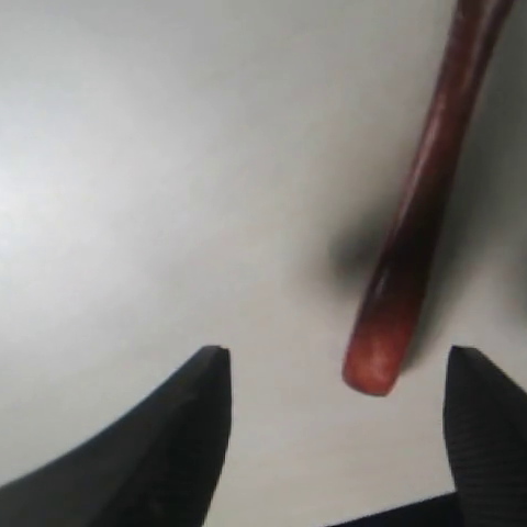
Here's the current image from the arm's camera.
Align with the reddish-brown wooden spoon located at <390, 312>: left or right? right
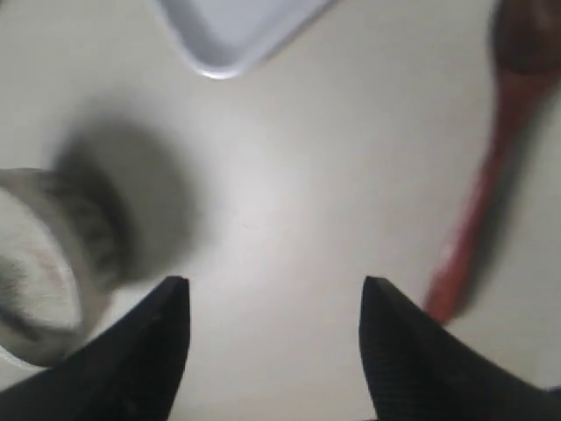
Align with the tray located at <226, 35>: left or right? left
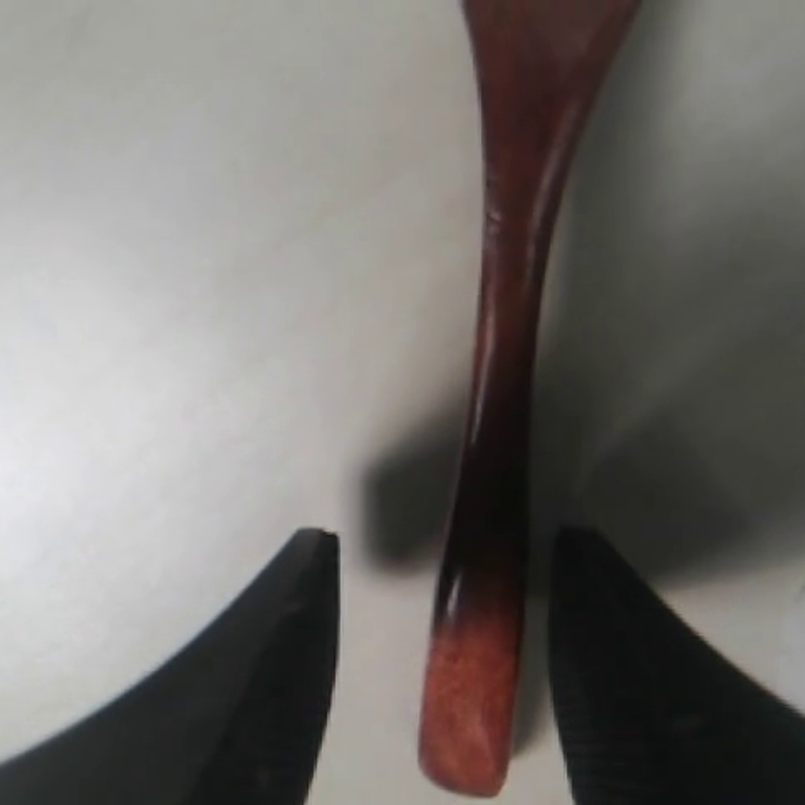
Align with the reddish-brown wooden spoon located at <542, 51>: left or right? right
